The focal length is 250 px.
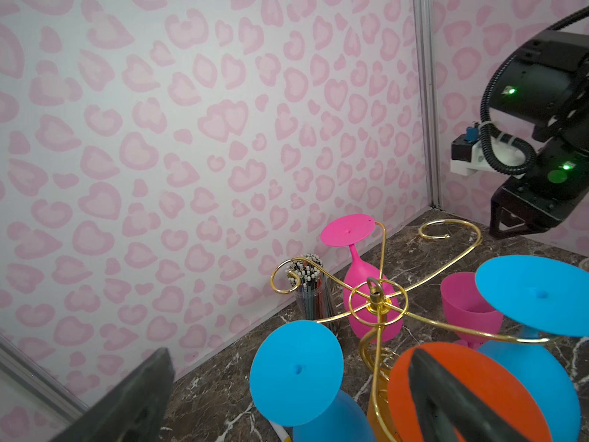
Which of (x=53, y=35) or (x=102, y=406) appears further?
(x=53, y=35)

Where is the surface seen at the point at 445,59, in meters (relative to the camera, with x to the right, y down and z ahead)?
(0.422, -0.420, 0.704)

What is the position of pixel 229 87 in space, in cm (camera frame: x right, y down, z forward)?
(-14.7, -28.1, 55.3)

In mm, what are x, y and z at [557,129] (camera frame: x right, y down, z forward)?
(273, -89, 266)

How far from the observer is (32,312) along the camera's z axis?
1.621 feet

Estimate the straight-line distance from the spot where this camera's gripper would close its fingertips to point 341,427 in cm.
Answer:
17.9

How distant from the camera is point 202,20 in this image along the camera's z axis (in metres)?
0.50

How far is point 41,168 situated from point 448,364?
66.4 cm

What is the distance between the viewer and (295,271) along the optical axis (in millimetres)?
541

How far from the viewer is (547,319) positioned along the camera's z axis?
0.550 feet

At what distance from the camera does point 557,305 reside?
176 millimetres

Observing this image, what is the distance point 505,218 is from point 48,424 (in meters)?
0.94

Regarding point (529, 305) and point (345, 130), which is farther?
point (345, 130)

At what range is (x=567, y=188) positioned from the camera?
0.27m

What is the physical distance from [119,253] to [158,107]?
0.31 meters

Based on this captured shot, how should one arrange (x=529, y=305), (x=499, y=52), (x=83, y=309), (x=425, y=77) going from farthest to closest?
1. (x=425, y=77)
2. (x=499, y=52)
3. (x=83, y=309)
4. (x=529, y=305)

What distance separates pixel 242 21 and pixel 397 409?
65.9 centimetres

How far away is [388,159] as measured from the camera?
0.80 metres

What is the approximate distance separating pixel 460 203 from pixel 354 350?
2.049 feet

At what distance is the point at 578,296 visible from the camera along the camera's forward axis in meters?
0.18

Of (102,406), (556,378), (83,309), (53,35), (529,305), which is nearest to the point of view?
(102,406)

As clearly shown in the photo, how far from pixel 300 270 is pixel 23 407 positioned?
62.2 cm

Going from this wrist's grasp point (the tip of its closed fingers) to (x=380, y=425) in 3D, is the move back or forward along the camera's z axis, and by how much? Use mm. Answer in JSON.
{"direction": "forward", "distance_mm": 57}

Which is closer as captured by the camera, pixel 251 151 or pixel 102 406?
pixel 102 406

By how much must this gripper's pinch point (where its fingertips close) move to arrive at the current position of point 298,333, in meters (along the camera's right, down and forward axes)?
(0.007, 0.041, 0.121)

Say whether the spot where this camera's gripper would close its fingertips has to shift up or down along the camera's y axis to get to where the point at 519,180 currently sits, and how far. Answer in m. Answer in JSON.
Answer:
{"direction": "up", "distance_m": 0.096}

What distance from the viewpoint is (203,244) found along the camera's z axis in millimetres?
616
